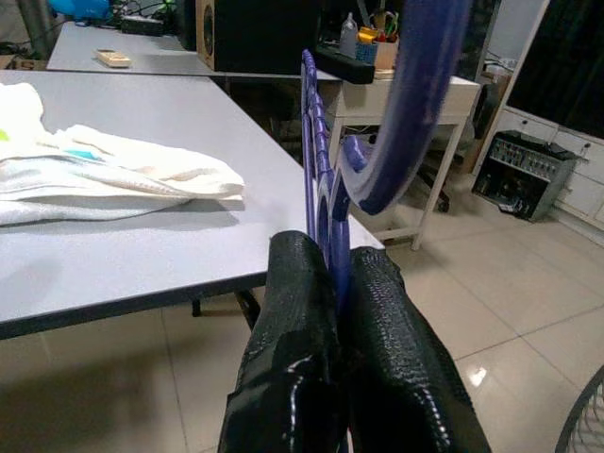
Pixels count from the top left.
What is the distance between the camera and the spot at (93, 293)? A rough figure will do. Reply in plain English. Looks like 11 inches.
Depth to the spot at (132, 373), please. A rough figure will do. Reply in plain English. 39 inches or so.
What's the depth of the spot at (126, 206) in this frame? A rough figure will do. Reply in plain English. 14 inches, roughly.
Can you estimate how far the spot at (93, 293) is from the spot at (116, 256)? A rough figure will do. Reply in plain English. Estimated: 2 inches.
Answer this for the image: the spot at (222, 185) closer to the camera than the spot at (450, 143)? yes
